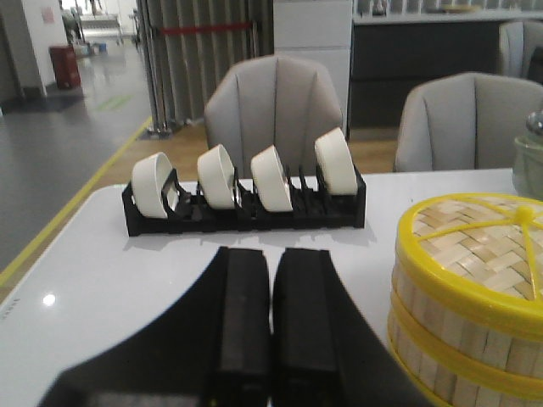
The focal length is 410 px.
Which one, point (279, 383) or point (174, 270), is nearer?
point (279, 383)

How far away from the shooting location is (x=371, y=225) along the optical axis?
0.717 metres

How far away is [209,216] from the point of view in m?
0.705

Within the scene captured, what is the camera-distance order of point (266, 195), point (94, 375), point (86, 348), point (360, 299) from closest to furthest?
point (94, 375) < point (86, 348) < point (360, 299) < point (266, 195)

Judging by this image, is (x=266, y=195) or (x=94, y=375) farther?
(x=266, y=195)

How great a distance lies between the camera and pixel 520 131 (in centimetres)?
105.3

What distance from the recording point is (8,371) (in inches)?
17.51

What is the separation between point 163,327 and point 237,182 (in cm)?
69.1

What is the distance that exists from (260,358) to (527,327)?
1.033 ft

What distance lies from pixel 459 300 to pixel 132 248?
0.498m

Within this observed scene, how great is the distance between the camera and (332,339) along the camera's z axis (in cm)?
8.0

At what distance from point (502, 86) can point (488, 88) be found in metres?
0.033

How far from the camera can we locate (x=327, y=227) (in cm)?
71.0

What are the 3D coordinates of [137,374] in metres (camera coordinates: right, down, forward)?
(-0.021, 0.029, 0.065)

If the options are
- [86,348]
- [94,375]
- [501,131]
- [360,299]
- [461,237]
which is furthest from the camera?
[501,131]

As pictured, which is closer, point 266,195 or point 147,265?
point 147,265

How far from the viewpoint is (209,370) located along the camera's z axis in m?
0.068

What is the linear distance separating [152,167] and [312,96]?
35.49 inches

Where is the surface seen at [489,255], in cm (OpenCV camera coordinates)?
(18.6, 6.1, 36.0)

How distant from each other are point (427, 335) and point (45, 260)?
553mm

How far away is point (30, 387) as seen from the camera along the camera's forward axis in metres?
0.426

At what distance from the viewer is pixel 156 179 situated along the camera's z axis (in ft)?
2.231

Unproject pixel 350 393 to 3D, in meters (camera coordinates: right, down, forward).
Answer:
(0.013, 0.034, 0.068)
